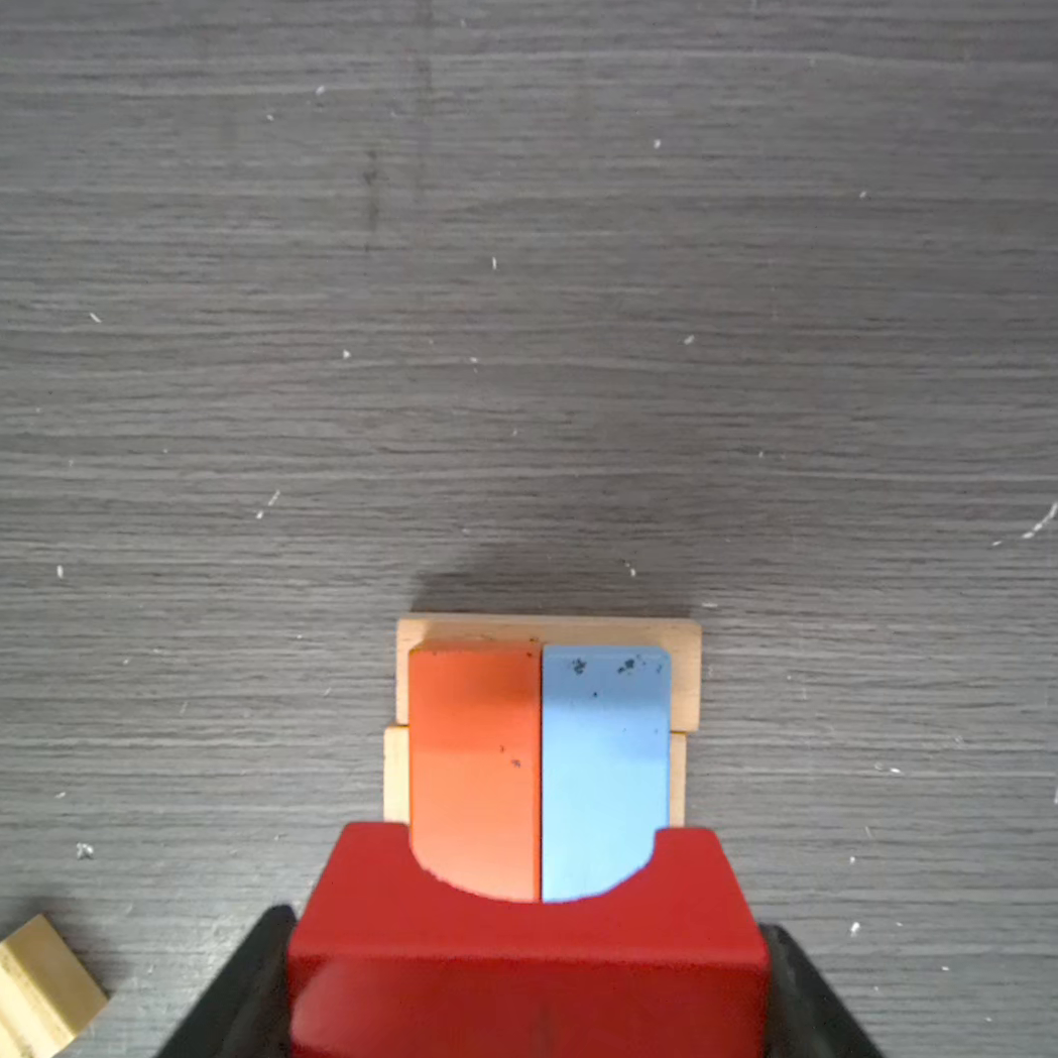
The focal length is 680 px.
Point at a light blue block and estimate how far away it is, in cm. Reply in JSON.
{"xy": [603, 686], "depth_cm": 15.0}
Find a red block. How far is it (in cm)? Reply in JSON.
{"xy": [502, 1031], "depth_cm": 7.9}
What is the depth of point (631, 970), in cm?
8.0
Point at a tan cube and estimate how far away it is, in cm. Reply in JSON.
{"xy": [24, 997], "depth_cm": 17.5}
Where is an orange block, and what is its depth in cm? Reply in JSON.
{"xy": [475, 682], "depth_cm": 15.1}
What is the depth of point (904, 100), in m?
0.168
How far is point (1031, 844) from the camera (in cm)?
17.9
